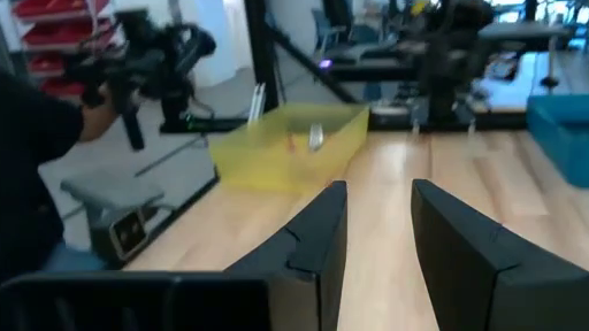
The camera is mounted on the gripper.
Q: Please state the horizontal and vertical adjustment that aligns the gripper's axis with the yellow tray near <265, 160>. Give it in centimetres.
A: Go 13.0cm left and 17.4cm down.
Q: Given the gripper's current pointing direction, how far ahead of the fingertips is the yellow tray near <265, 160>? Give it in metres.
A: 0.390m from the fingertips.
